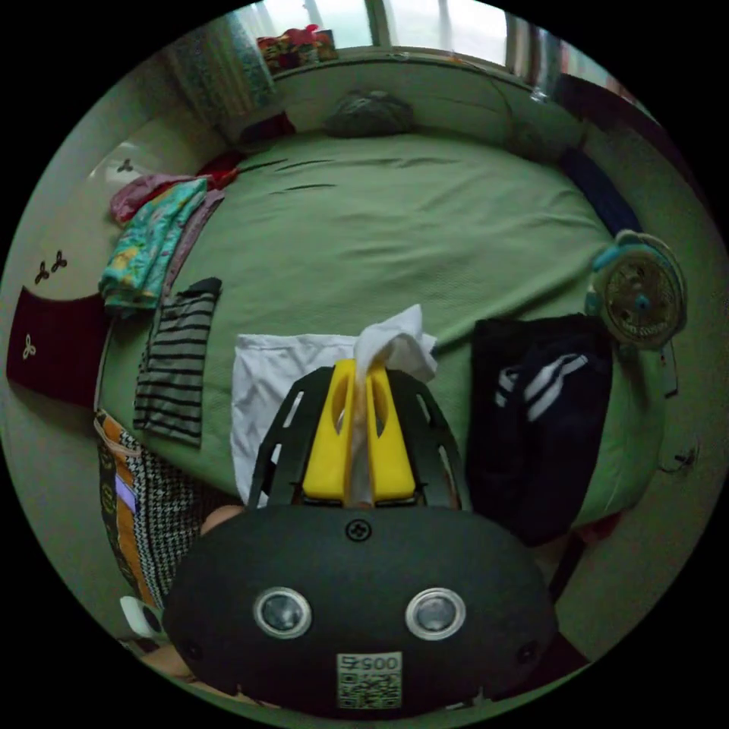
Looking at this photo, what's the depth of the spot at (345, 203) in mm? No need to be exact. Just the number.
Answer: 474
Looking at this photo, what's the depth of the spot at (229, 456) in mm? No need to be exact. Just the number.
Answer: 363
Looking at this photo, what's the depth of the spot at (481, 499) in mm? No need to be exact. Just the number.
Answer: 219
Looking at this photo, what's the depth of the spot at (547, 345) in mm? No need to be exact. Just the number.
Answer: 233
